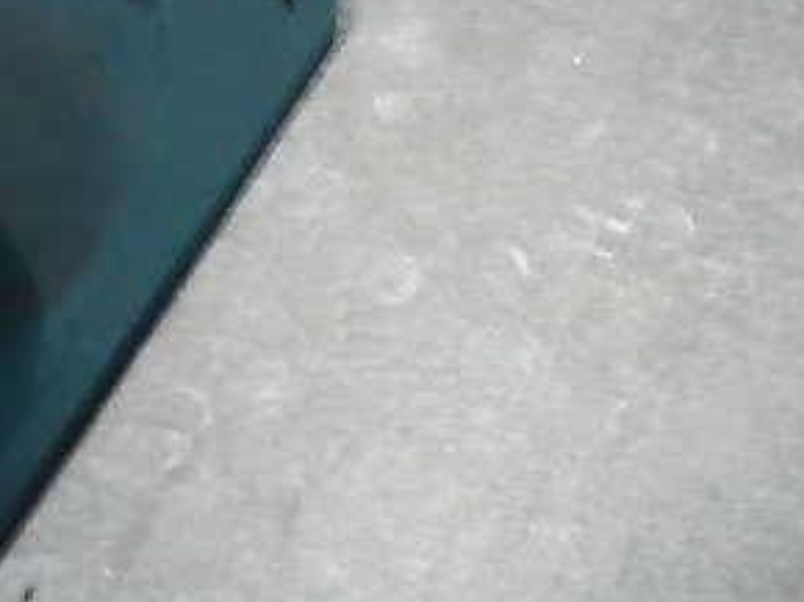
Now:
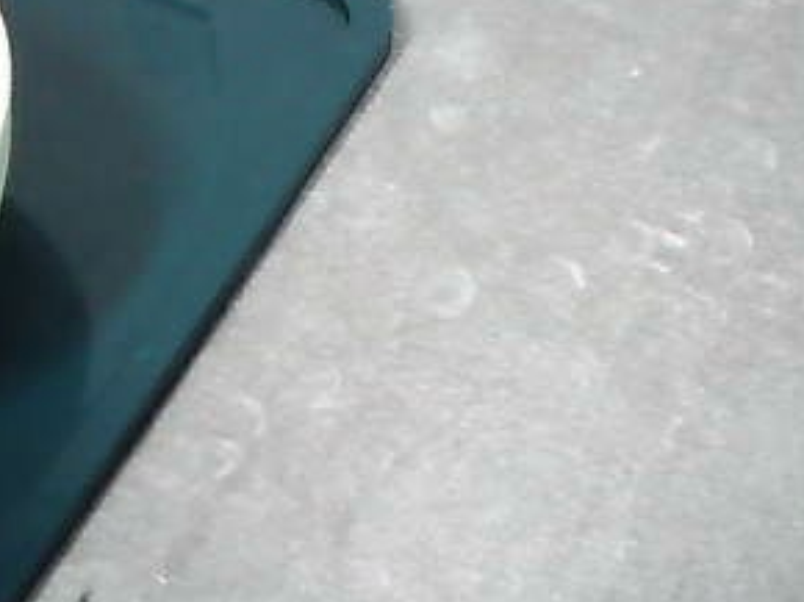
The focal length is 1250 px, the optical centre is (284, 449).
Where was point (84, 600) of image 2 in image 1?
[29, 595]
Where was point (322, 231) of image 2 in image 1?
[267, 220]
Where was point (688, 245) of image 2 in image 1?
[631, 231]
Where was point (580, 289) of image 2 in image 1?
[525, 276]
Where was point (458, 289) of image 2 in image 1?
[404, 277]
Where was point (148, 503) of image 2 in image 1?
[93, 496]
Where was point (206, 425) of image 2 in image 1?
[151, 417]
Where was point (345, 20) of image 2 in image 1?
[288, 8]
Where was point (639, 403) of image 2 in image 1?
[583, 389]
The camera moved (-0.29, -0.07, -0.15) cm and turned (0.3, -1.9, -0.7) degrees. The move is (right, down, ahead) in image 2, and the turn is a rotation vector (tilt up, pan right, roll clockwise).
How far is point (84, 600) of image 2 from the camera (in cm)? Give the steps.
Same point in image 1: (29, 595)
Lens distortion: small
Corrected for the turn = (29, 595) rotated by (-0.3, 1.9, 0.7) degrees = (70, 598)
Parallax in x = 70 - 84 = -14 px
Pixels from centre = 70 - 284 = -214 px
Depth = (focal length * move right - pixels from centre * move ahead) / parallax = (1250 * (-0.29) - (-214) * (-0.15)) / (-14) = (-362.5 - 32.1) / (-14) = -394.6 / (-14) = 28.2 cm
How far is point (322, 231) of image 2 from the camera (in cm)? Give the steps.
Same point in image 1: (267, 220)
Lens distortion: small
Corrected for the turn = (267, 220) rotated by (-0.3, 1.9, 0.7) degrees = (311, 227)
Parallax in x = 311 - 322 = -11 px
Pixels from centre = 311 - 284 = 27 px
Depth = (focal length * move right - pixels from centre * move ahead) / parallax = (1250 * (-0.29) - 27 * (-0.15)) / (-11) = (-362.5 - (-4.05)) / (-11) = -358.45 / (-11) = 32.6 cm
